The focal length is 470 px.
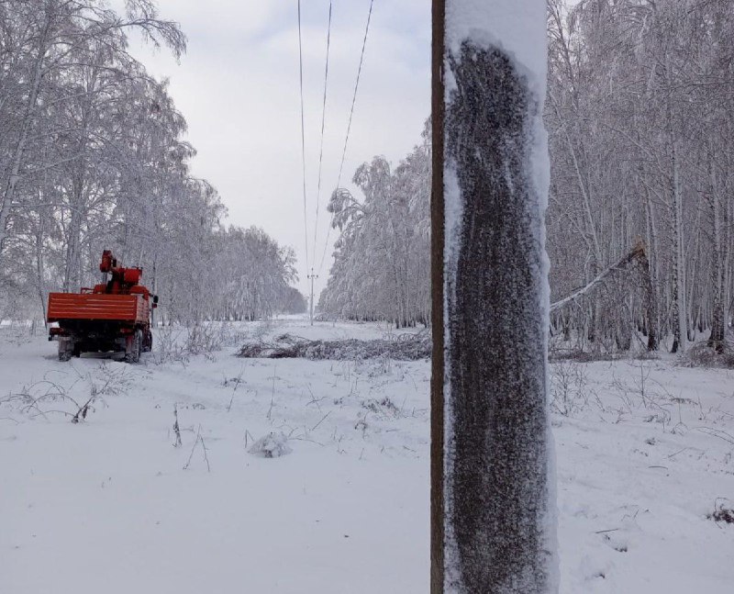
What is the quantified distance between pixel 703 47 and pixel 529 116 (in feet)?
37.2

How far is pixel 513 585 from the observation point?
3.86 feet

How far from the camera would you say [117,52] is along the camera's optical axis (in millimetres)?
9516

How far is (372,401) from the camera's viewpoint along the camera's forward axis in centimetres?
585

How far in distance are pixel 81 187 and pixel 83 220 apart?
1.16 m

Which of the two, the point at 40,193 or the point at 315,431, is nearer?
the point at 315,431

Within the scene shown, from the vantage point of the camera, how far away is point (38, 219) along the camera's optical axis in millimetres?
14086

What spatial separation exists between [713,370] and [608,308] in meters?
3.30

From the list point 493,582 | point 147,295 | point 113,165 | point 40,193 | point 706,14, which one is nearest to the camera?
point 493,582

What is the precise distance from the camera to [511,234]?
1207mm

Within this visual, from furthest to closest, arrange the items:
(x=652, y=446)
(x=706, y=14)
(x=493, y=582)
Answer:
(x=706, y=14)
(x=652, y=446)
(x=493, y=582)

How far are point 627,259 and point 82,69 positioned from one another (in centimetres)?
1210

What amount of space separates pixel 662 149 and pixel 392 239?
16826 millimetres

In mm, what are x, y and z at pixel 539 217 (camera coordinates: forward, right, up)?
(1224, 454, 209)

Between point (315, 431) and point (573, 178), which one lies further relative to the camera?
point (573, 178)

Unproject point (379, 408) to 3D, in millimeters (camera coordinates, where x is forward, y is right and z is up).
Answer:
(5633, 150, -1340)

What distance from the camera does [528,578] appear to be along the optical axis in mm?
1185

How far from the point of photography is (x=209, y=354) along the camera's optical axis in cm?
1157

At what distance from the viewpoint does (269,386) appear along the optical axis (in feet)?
24.0

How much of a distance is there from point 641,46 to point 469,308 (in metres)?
12.4

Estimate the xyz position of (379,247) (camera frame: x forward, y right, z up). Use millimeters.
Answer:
(28203, 749, 2995)

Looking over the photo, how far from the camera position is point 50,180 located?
12867 millimetres
